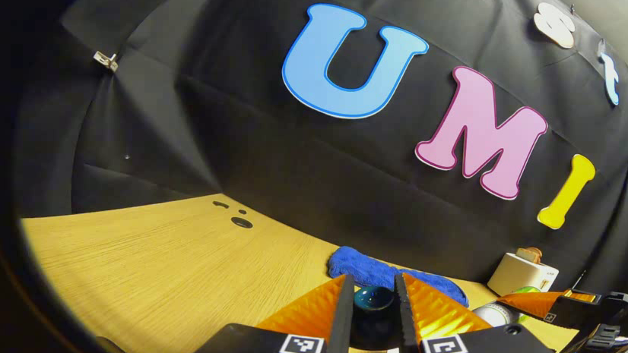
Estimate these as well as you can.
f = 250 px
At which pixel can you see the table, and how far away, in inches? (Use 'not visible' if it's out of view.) (177, 266), 11.3 inches
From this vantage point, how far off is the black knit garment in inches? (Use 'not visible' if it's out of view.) not visible
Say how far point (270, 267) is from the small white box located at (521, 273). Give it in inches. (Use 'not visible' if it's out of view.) 25.6 inches.
